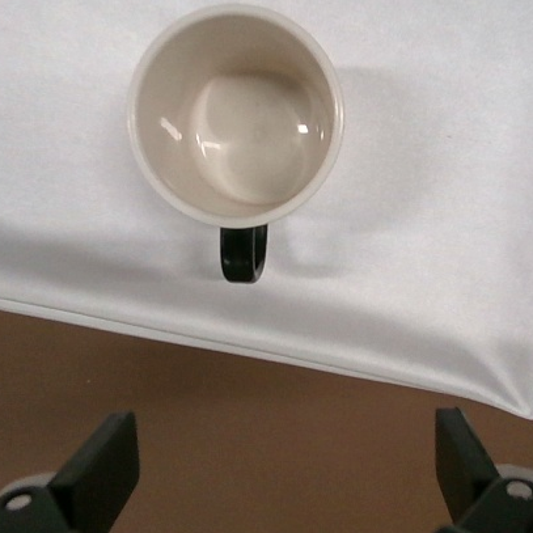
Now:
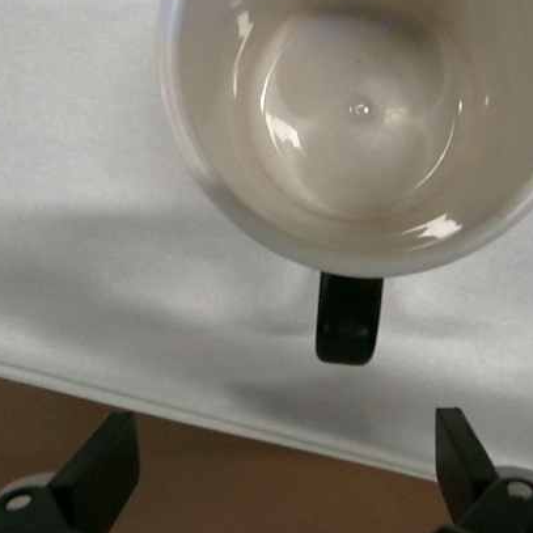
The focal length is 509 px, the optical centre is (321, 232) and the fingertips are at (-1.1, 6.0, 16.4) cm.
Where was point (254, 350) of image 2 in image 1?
[200, 290]
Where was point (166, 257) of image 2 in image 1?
[141, 234]
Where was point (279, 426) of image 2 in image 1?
[218, 337]
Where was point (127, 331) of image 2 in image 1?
[118, 282]
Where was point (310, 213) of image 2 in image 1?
[232, 201]
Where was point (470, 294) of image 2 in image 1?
[338, 249]
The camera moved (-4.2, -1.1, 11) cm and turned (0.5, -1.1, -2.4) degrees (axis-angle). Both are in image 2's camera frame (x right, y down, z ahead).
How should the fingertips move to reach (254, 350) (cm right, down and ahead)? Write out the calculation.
In image 1: (200, 290)
Lens distortion: small
Corrected for the turn = (200, 290) rotated by (-0.5, 1.1, 2.4) degrees = (208, 289)
Shift in y = 289 - 350 = -61 px
Pixels from centre = 289 - 232 = 57 px
Depth = (focal length · move down - pixels from centre · move ahead) / shift = (509 · (-1.1) - 57 · 11) / (-61) = (-559.9 - 627) / (-61) = -1186.9 / (-61) = 19.5 cm
Right of the camera = (x - centre x) · depth / focal length = (254 - 321) · 19.5 / 509 = -2.6 cm
Down from the camera = (y - centre y) · depth / focal length = (350 - 232) · 19.5 / 509 = 4.5 cm
Offset = (right, down, depth) - fingertips = (-2.6, 4.5, 19.5) - (-1.1, 6.0, 16.4) = (-1.5, -1.5, 3.1) cm
Between the fingers? no
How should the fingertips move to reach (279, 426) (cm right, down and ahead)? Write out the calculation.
In image 1: (218, 337)
Lens distortion: small
Corrected for the turn = (218, 337) rotated by (-0.5, 1.1, 2.4) degrees = (224, 337)
Shift in y = 337 - 426 = -89 px
Pixels from centre = 337 - 232 = 105 px
Depth = (focal length · move down - pixels from centre · move ahead) / shift = (509 · (-1.1) - 105 · 11) / (-89) = (-559.9 - 1155) / (-89) = -1714.9 / (-89) = 19.3 cm
Right of the camera = (x - centre x) · depth / focal length = (279 - 321) · 19.3 / 509 = -1.6 cm
Down from the camera = (y - centre y) · depth / focal length = (426 - 232) · 19.3 / 509 = 7.4 cm
Offset = (right, down, depth) - fingertips = (-1.6, 7.4, 19.3) - (-1.1, 6.0, 16.4) = (-0.5, 1.4, 2.9) cm
Between the fingers? no
